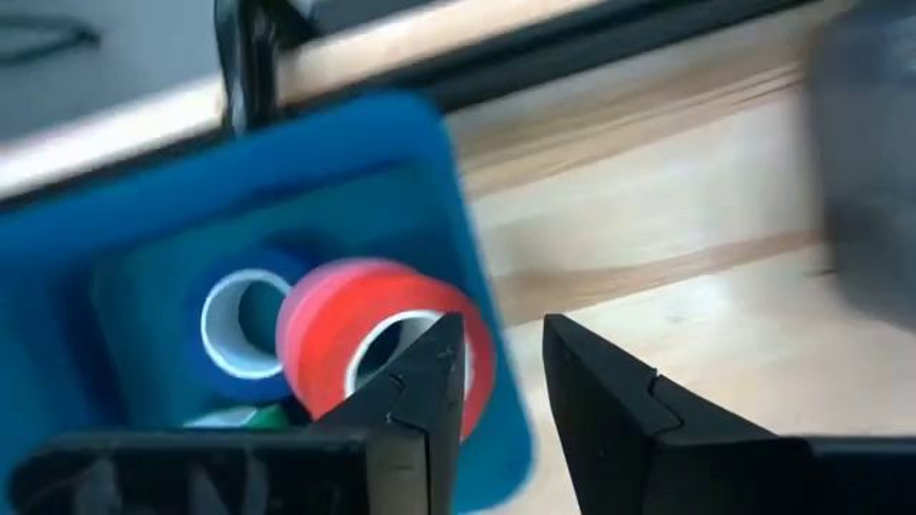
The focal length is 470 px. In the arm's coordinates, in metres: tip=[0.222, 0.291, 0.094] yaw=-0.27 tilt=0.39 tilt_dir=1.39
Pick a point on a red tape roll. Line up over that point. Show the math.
Red tape roll: pixel (345, 308)
Where the gripper would land: (498, 328)
Error right in the picture ≈ -0.046 m
Error up in the picture ≈ 0.006 m
Picture right, in the arm's axes = (cos(yaw), sin(yaw)) = (cos(-0.27), sin(-0.27)) = (0.964, -0.267)
Picture up, in the arm's axes = (-sin(yaw), cos(yaw)) = (0.267, 0.964)
Move = error right × picture right + error up × picture up = -0.046 × (0.964, -0.267) + 0.006 × (0.267, 0.964) = (-0.043, 0.018) m
Target = tip + move = (0.222, 0.291) + (-0.043, 0.018) = (0.179, 0.309) m
Distance to move = √((-0.043)² + 0.018²) = 0.047 m
Lined up already (within 0.02 m)? 0.047 ≥ 0.02, so no
